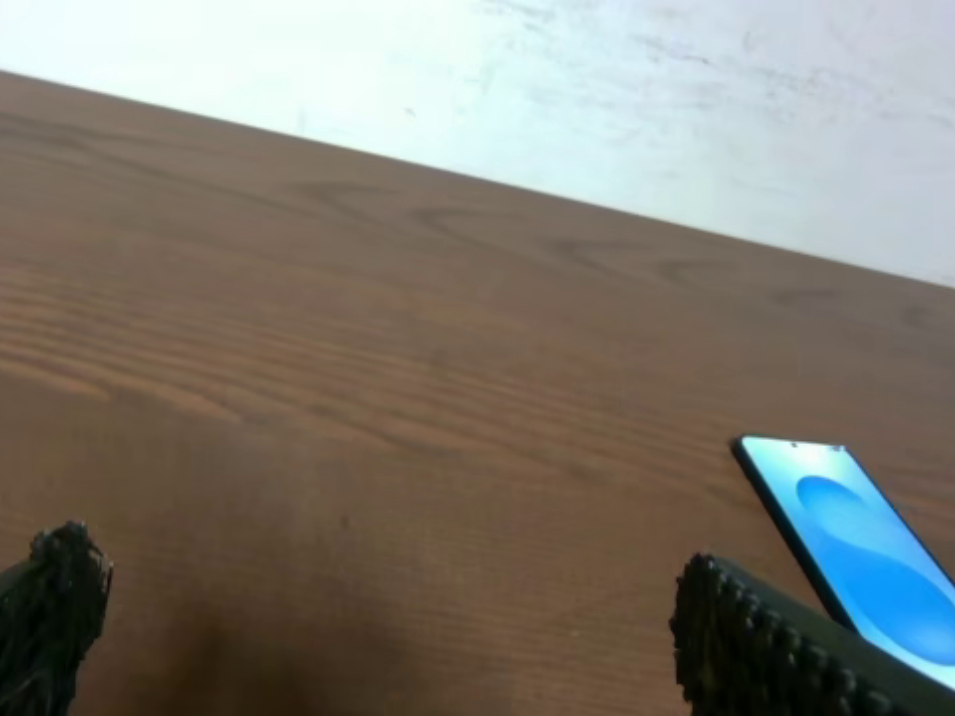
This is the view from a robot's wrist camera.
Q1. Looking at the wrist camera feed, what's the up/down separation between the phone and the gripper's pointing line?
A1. down 15.6 cm

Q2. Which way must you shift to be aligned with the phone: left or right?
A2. right

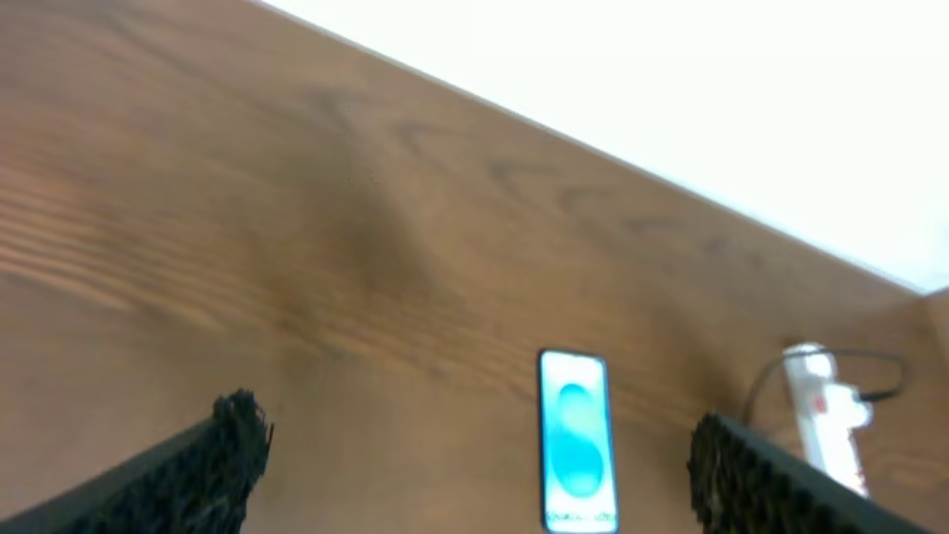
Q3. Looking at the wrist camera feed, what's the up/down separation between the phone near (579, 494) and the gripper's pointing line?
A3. down 29.4 cm

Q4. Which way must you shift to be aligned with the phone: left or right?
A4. right

